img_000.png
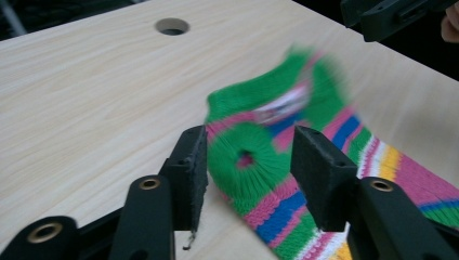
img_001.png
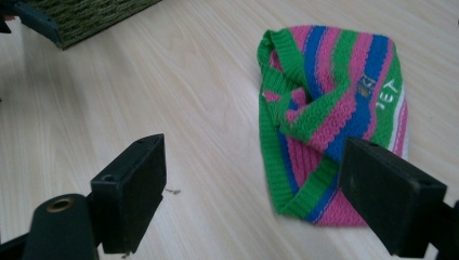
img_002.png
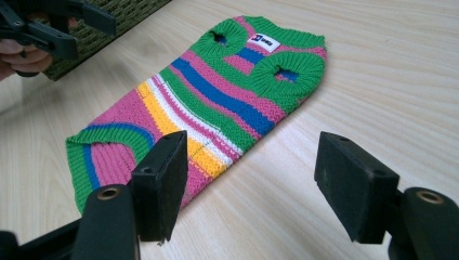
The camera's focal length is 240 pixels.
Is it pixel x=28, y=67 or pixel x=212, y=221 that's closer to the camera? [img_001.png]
Pixel x=212, y=221, by the look of it.

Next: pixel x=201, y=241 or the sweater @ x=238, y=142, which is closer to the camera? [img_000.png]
That would be pixel x=201, y=241.

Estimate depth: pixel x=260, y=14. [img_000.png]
Pixel x=260, y=14 sits about 397mm away.

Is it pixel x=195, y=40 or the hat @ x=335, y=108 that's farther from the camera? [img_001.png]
Pixel x=195, y=40 is further.

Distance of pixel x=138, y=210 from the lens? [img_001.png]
I'd say 71mm.

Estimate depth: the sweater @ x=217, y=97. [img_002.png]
About 223mm.

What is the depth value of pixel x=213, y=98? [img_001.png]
It's about 254mm away.

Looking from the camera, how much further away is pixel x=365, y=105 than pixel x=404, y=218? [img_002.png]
Around 117mm, I think.

